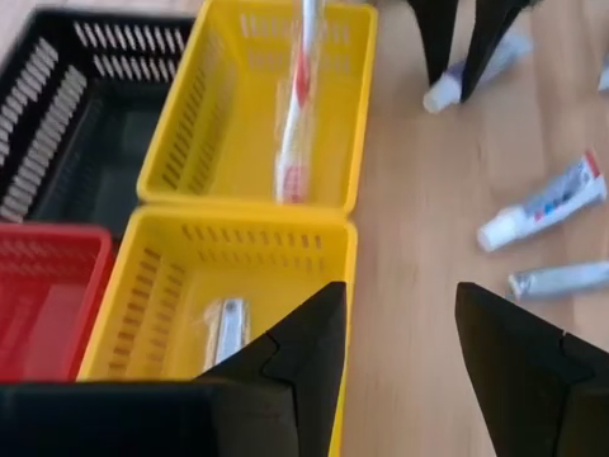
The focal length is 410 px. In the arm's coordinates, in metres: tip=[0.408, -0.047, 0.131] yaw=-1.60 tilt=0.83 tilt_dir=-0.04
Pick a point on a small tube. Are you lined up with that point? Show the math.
Small tube: at (575, 191)
Spot straight below the gripper: (382, 378)
Gap right in the image ≈ 0.121 m
Gap up in the image ≈ 0.108 m
Image right, in the arm's axes = (cos(yaw), sin(yaw)) = (cos(-1.60), sin(-1.60)) = (-0.029, -1.000)
Image up, in the arm's axes = (-sin(yaw), cos(yaw)) = (1.000, -0.029)
Move = gap right × image right + gap up × image up = 0.121 × (-0.029, -1.000) + 0.108 × (1.000, -0.029) = (0.104, -0.124) m
Target = tip + move = (0.408, -0.047) + (0.104, -0.124) = (0.512, -0.171) m
Distance to move = √(0.104² + (-0.124)²) = 0.162 m
Lined up (within 0.02 m)? 0.162 ≥ 0.02, so no
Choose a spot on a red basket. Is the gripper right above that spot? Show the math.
Red basket: at (34, 268)
Spot straight below the gripper: (382, 378)
Gap right in the image ≈ -0.200 m
Gap up in the image ≈ 0.055 m
Image right, in the arm's axes = (cos(yaw), sin(yaw)) = (cos(-1.60), sin(-1.60)) = (-0.029, -1.000)
Image up, in the arm's axes = (-sin(yaw), cos(yaw)) = (1.000, -0.029)
Move = gap right × image right + gap up × image up = -0.200 × (-0.029, -1.000) + 0.055 × (1.000, -0.029) = (0.061, 0.198) m
Target = tip + move = (0.408, -0.047) + (0.061, 0.198) = (0.469, 0.151) m
Distance to move = √(0.061² + 0.198²) = 0.207 m
Lined up (within 0.02 m)? 0.207 ≥ 0.02, so no
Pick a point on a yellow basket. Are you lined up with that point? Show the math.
Yellow basket: at (215, 144)
Spot straight below the gripper: (382, 378)
Gap right in the image ≈ -0.111 m
Gap up in the image ≈ 0.146 m
Image right, in the arm's axes = (cos(yaw), sin(yaw)) = (cos(-1.60), sin(-1.60)) = (-0.029, -1.000)
Image up, in the arm's axes = (-sin(yaw), cos(yaw)) = (1.000, -0.029)
Move = gap right × image right + gap up × image up = -0.111 × (-0.029, -1.000) + 0.146 × (1.000, -0.029) = (0.149, 0.107) m
Target = tip + move = (0.408, -0.047) + (0.149, 0.107) = (0.557, 0.060) m
Distance to move = √(0.149² + 0.107²) = 0.183 m
Lined up (within 0.02 m)? 0.183 ≥ 0.02, so no
